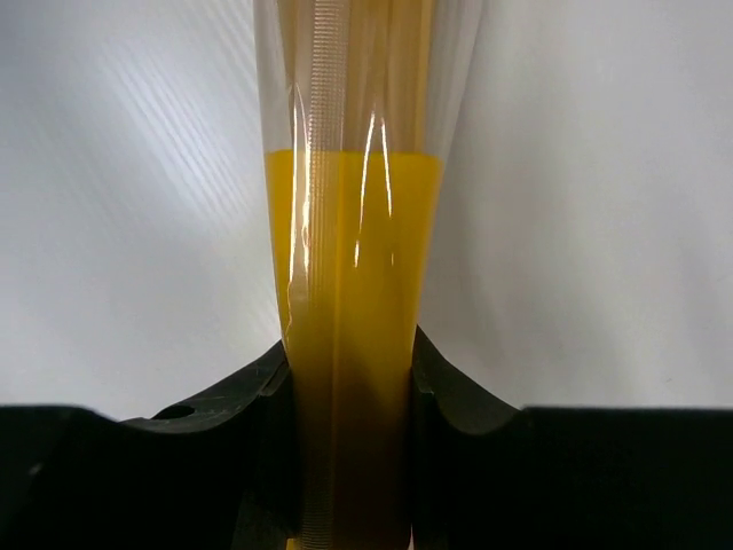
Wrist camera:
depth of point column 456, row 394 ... 8.9 cm.
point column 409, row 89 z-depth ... 11.9 cm.
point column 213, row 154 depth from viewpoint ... 18.1 cm.
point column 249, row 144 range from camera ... 17.9 cm.
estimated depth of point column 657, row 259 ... 17.8 cm.
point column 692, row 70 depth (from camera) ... 15.6 cm.
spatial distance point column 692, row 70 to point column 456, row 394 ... 15.0 cm.
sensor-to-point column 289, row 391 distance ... 8.6 cm.
